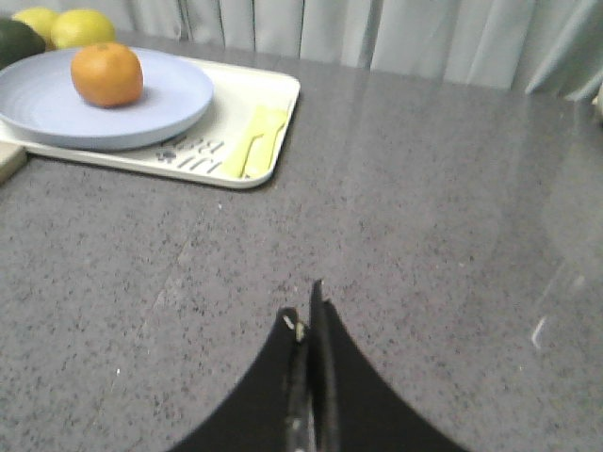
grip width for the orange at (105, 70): 7.0cm
